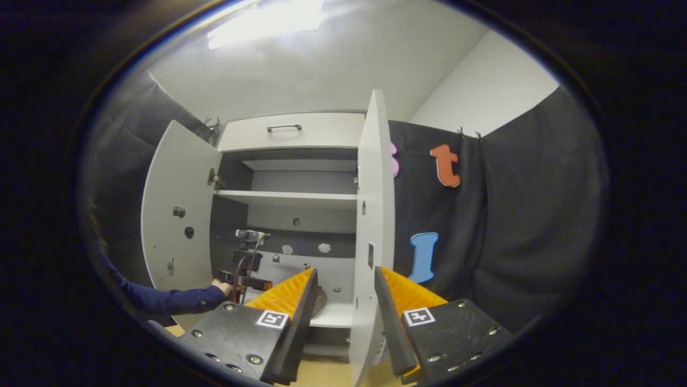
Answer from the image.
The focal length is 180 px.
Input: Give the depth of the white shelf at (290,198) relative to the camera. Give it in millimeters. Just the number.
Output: 464
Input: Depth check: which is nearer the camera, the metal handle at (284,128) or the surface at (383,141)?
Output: surface at (383,141)
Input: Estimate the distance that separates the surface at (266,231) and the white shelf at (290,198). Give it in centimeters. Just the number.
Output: 33.4
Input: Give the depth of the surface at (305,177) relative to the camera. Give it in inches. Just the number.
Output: 28.7
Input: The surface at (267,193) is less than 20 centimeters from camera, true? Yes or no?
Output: no
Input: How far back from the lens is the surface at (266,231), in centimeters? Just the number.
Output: 68.4
